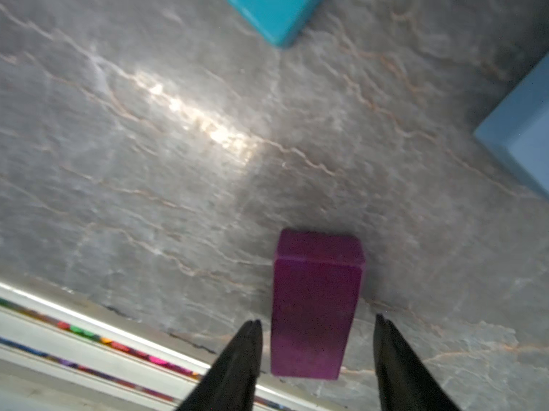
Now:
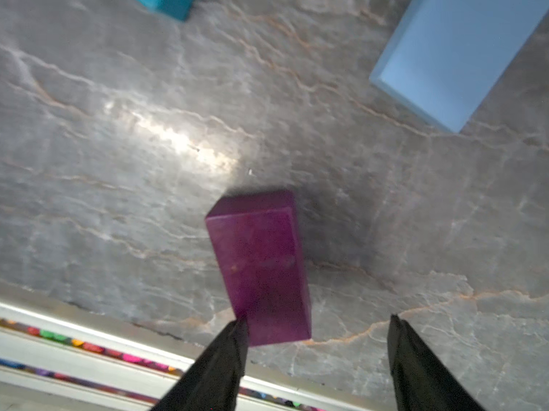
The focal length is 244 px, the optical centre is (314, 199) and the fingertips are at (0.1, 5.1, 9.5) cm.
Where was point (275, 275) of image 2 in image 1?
[327, 320]
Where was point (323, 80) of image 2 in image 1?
[422, 128]
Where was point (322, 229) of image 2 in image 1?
[382, 270]
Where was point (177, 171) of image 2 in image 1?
[245, 198]
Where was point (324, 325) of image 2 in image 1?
[360, 356]
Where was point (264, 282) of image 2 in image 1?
[313, 325]
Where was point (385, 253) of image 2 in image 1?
[440, 300]
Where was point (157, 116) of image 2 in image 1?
[236, 141]
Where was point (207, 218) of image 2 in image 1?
[278, 258]
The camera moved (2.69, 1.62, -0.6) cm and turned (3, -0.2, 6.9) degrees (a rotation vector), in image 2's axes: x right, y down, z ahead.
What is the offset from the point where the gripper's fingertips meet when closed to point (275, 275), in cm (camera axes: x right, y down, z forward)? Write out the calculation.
In image 1: (327, 320)
Lens distortion: small
With the camera's turn undone = (327, 320) rotated by (-3, 0.2, -6.9) degrees = (344, 334)
Parallax in x = 344 - 275 = 69 px
Pixels from centre = 344 - 314 = 30 px
Depth = (focal length · move right - pixels from centre · move ahead) / parallax = (244 · 2.69 - 30 · (-0.6)) / 69 = (656.36 - (-18)) / 69 = 674.36 / 69 = 9.8 cm
Right of the camera ≈ -1.5 cm
Down from the camera ≈ 2.8 cm
From the fingertips = (right, down, depth) - fingertips = (-1.5, 2.8, 9.8) - (0.1, 5.1, 9.5) = (-1.6, -2.3, 0.3) cm
Between the fingers? no
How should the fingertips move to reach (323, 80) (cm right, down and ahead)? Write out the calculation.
In image 1: (422, 128)
Lens distortion: small
With the camera's turn undone = (422, 128) rotated by (-3, 0.2, -6.9) degrees = (413, 129)
Parallax in x = 413 - 323 = 90 px
Pixels from centre = 413 - 314 = 99 px
Depth = (focal length · move right - pixels from centre · move ahead) / parallax = (244 · 2.69 - 99 · (-0.6)) / 90 = (656.36 - (-59.4)) / 90 = 715.76 / 90 = 8.0 cm
Right of the camera ≈ 0.3 cm
Down from the camera ≈ -3.6 cm
From the fingertips = (right, down, depth) - fingertips = (0.3, -3.6, 8.0) - (0.1, 5.1, 9.5) = (0.2, -8.7, -1.5) cm
Between the fingers? no
